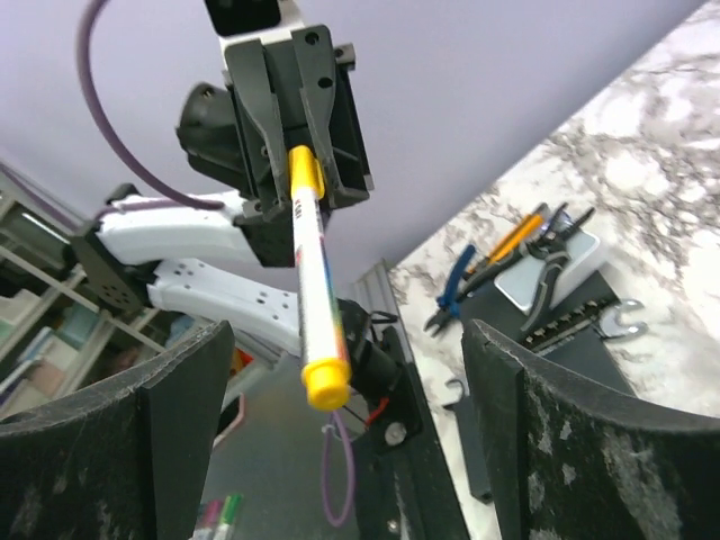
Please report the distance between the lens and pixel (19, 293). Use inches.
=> 91.5 in from the camera.
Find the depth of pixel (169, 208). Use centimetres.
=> Close to 43.4 cm.
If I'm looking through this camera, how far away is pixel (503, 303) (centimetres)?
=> 48.9 cm, roughly.
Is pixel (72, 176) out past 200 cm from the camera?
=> no
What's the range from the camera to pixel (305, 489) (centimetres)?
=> 57.7 cm.
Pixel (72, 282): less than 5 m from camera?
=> yes
